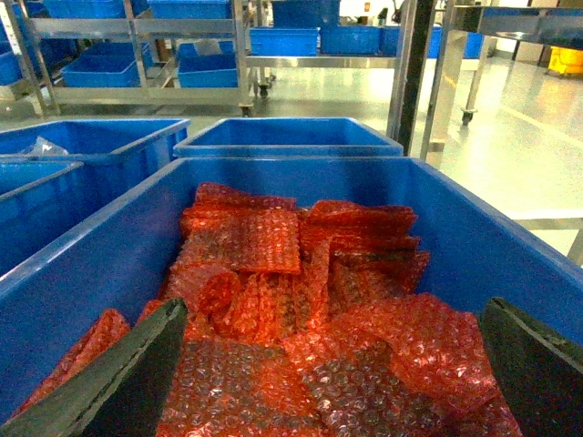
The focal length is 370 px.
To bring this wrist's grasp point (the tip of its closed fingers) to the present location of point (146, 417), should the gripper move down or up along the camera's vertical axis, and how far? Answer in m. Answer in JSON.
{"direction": "down", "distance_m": 0.019}

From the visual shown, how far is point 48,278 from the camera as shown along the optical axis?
23.2 cm

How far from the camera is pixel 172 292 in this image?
0.363m

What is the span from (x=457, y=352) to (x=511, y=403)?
0.168 metres

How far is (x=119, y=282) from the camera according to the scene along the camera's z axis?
12.43 inches

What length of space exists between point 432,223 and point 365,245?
0.268 ft

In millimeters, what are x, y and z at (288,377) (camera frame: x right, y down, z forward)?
(-6, 102, 247)

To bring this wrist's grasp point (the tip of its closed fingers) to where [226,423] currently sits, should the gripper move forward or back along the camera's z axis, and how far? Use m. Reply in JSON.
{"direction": "forward", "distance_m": 0.097}

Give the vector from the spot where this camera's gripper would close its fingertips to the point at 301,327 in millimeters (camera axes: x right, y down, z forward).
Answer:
(-6, 59, 195)

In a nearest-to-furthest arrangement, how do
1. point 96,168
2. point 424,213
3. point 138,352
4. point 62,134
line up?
point 138,352 → point 424,213 → point 96,168 → point 62,134

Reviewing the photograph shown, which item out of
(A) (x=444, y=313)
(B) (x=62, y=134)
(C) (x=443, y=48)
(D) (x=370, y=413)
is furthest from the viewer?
(B) (x=62, y=134)

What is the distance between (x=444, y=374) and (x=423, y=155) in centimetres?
66.4

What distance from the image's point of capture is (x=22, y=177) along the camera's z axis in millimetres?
516

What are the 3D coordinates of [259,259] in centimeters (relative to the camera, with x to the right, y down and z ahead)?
(-4.0, 3.4, 38.4)

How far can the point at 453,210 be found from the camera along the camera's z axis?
377 millimetres

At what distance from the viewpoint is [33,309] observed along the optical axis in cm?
21.9

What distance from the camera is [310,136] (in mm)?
977

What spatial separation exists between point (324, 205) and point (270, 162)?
0.123 metres

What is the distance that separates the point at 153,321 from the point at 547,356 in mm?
88

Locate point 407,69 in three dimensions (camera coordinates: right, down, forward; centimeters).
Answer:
(22.5, -32.1, 74.4)

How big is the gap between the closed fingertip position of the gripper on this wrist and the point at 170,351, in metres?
0.042

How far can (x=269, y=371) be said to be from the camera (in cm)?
24.7

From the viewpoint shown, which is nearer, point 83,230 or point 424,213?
point 83,230

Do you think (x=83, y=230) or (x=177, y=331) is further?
(x=83, y=230)

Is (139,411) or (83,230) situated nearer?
(139,411)

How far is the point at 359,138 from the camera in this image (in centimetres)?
80.4

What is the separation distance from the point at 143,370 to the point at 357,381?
0.187m
